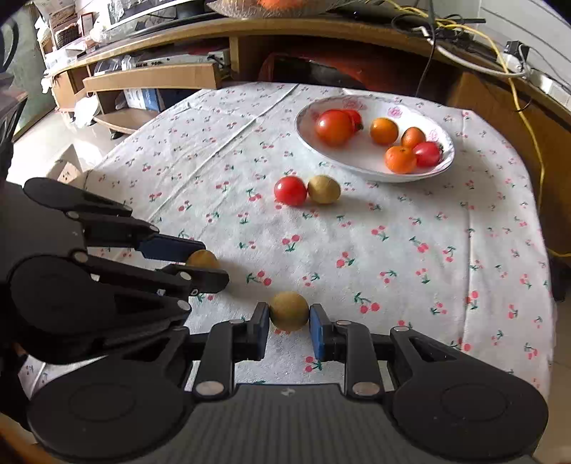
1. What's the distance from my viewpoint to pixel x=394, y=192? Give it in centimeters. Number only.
24.6
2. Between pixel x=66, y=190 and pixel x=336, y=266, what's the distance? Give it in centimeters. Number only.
20.5
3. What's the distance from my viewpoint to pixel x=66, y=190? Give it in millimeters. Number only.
129
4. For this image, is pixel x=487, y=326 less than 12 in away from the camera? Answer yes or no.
yes
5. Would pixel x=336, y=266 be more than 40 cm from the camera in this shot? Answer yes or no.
no
